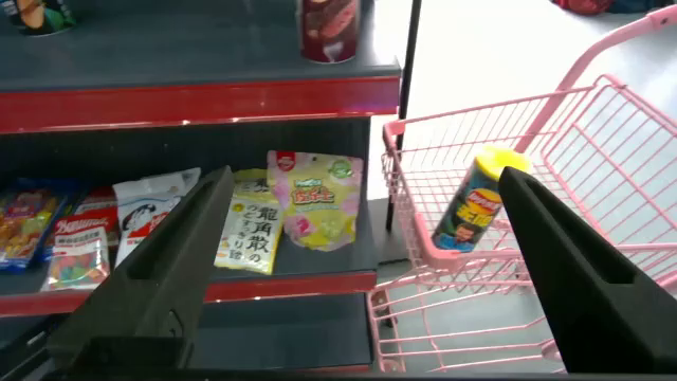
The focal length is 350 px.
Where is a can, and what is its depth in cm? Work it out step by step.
Location: (476, 204)
Edge pixels: (459, 188), (498, 212)
Size in the image = sqrt((498 - 459)**2 + (212 - 188)**2) = 46 px
Actual size ~ 5.8 cm
Depth = focal length * actual size / size in the image = 350 * 5.8 / 46 = 44.1 cm
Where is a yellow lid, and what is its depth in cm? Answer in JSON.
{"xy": [494, 158], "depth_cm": 43.3}
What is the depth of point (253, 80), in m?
0.357
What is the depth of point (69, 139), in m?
0.753
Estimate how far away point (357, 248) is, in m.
0.710
